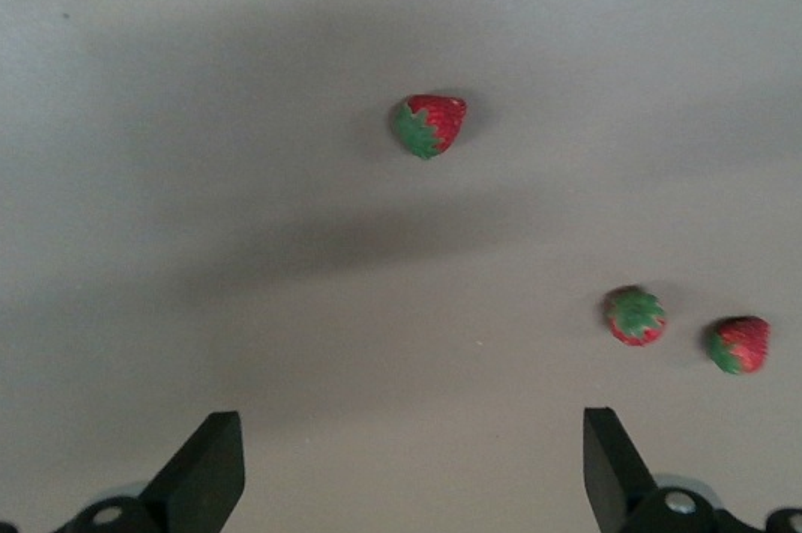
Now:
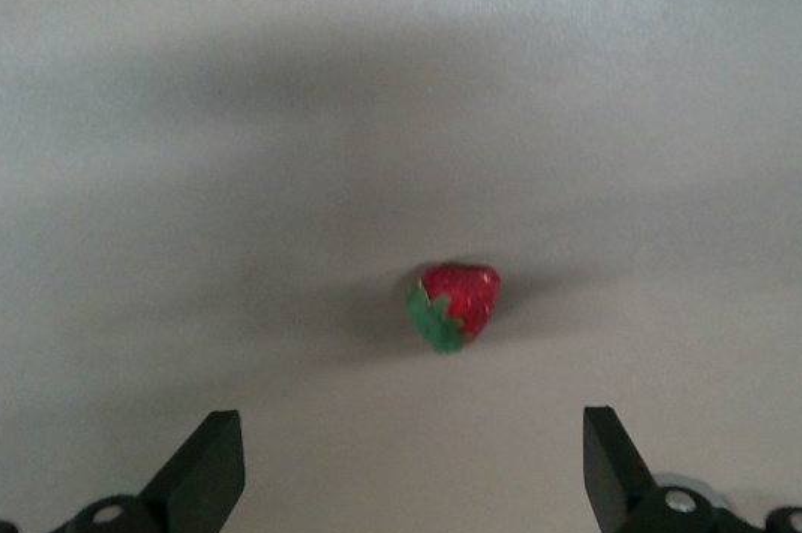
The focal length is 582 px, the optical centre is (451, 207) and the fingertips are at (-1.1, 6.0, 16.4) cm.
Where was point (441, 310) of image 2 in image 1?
[421, 120]
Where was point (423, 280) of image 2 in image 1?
[408, 102]
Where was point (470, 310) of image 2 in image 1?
[443, 119]
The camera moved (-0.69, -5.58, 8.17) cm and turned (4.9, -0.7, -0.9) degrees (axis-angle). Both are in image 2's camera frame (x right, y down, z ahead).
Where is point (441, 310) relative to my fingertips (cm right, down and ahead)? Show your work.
In image 1: (421, 120)
Lens distortion: small
With the camera's turn undone = (421, 120) rotated by (-4.9, 0.7, 0.9) degrees = (429, 170)
Parallax in y = 170 - 310 = -140 px
Pixels from centre = 170 - 207 = -37 px
Depth = (focal length · move down - pixels from centre · move ahead) / parallax = (582 · (-5.58) - (-37) · 8.17) / (-140) = (-3247.56 - (-302.29)) / (-140) = -2945.27 / (-140) = 21.0 cm
Right of the camera = (x - centre x) · depth / focal length = (441 - 451) · 21.0 / 582 = -0.4 cm
Down from the camera = (y - centre y) · depth / focal length = (310 - 207) · 21.0 / 582 = 3.7 cm
From the fingertips = (right, down, depth) - fingertips = (-0.4, 3.7, 21.0) - (-1.1, 6.0, 16.4) = (0.7, -2.3, 4.6) cm
Between the fingers? no
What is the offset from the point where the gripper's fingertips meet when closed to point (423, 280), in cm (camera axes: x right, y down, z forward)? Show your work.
In image 1: (408, 102)
Lens distortion: small
With the camera's turn undone = (408, 102) rotated by (-4.9, 0.7, 0.9) degrees = (417, 152)
Parallax in y = 152 - 280 = -128 px
Pixels from centre = 152 - 207 = -55 px
Depth = (focal length · move down - pixels from centre · move ahead) / parallax = (582 · (-5.58) - (-55) · 8.17) / (-128) = (-3247.56 - (-449.35)) / (-128) = -2798.21 / (-128) = 21.9 cm
Right of the camera = (x - centre x) · depth / focal length = (423 - 451) · 21.9 / 582 = -1.1 cm
Down from the camera = (y - centre y) · depth / focal length = (280 - 207) · 21.9 / 582 = 2.7 cm
From the fingertips = (right, down, depth) - fingertips = (-1.1, 2.7, 21.9) - (-1.1, 6.0, 16.4) = (0.0, -3.3, 5.5) cm
Between the fingers? no
